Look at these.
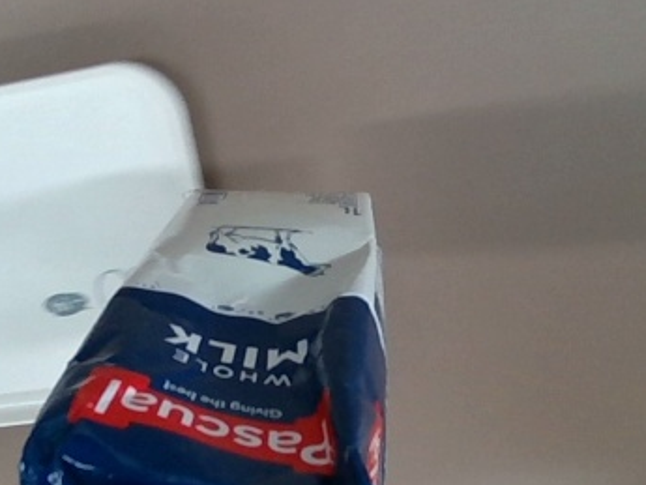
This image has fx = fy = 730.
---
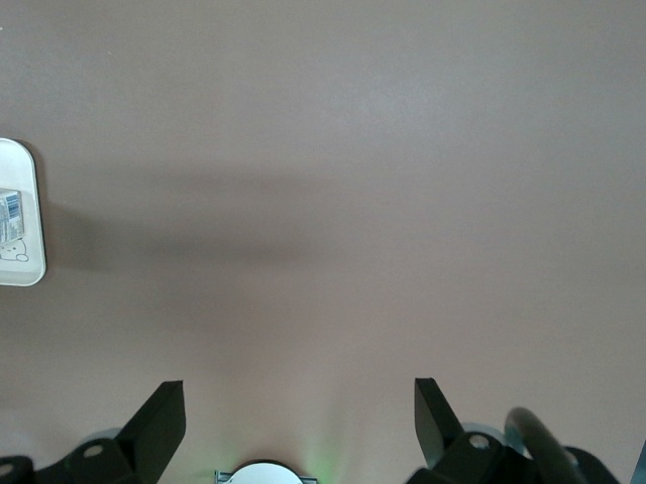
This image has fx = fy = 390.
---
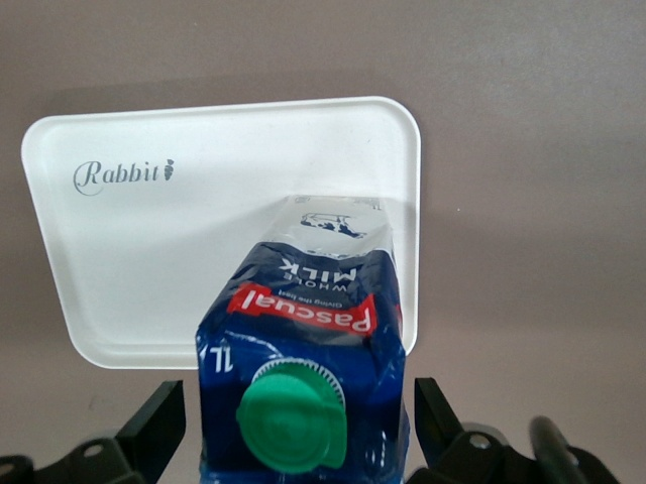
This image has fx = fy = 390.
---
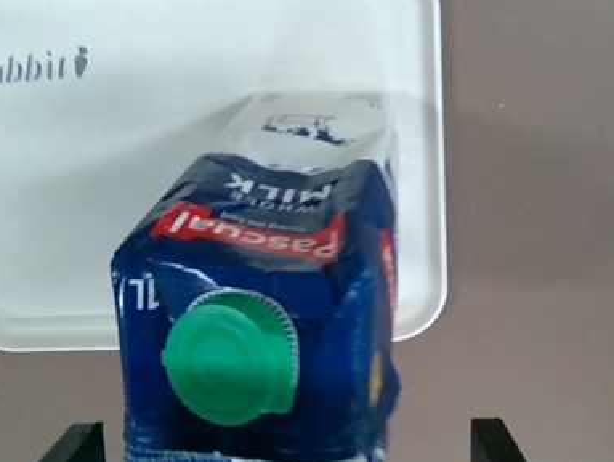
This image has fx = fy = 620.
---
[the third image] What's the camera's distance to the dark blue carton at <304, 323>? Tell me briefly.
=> Roughly 5.4 inches from the viewpoint.
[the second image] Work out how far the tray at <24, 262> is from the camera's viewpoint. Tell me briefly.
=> The depth is 23.2 inches.
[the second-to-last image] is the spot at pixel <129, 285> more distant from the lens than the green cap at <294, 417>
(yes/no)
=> yes
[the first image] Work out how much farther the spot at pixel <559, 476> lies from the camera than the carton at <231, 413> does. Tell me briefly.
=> by 14.4 inches
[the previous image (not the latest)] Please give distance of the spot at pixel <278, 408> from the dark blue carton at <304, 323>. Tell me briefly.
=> roughly 1.2 inches
